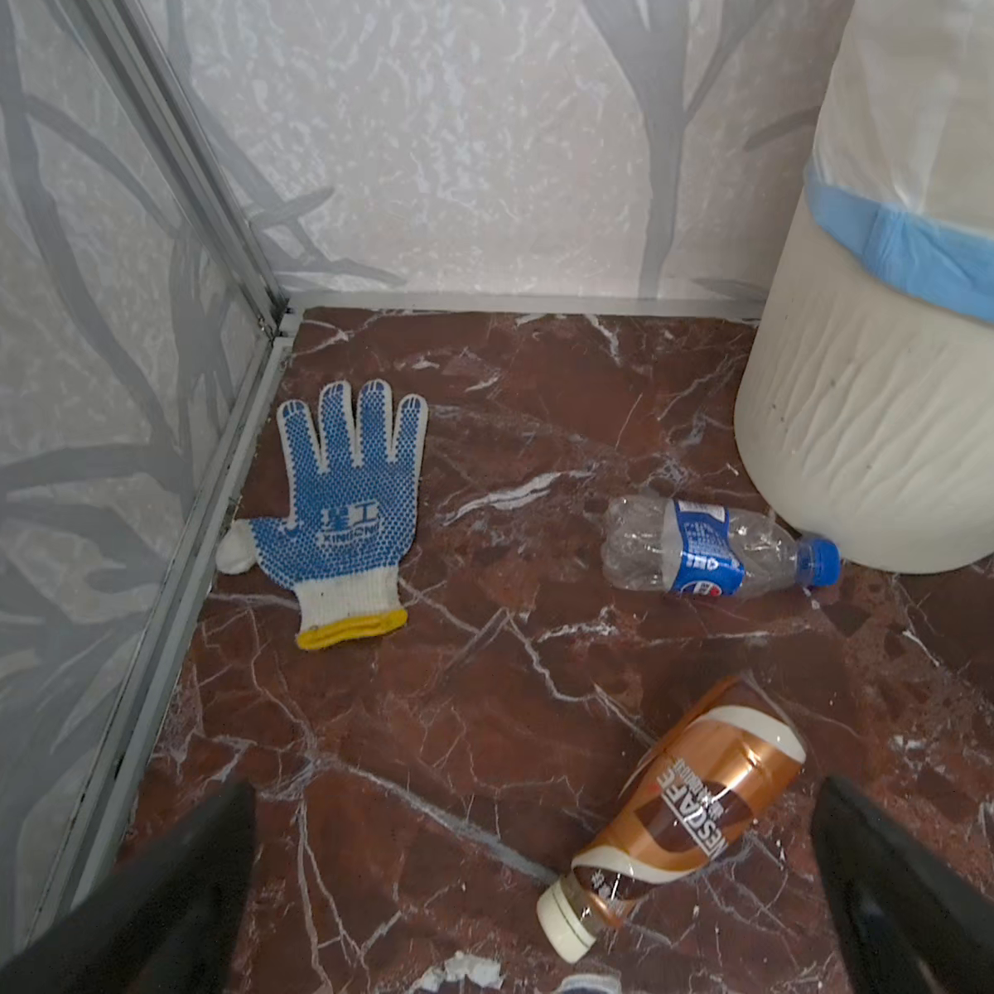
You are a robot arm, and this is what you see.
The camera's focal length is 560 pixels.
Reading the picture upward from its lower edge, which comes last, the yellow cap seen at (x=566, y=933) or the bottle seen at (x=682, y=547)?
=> The bottle
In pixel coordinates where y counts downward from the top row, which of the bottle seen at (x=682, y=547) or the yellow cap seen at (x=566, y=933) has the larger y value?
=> The yellow cap
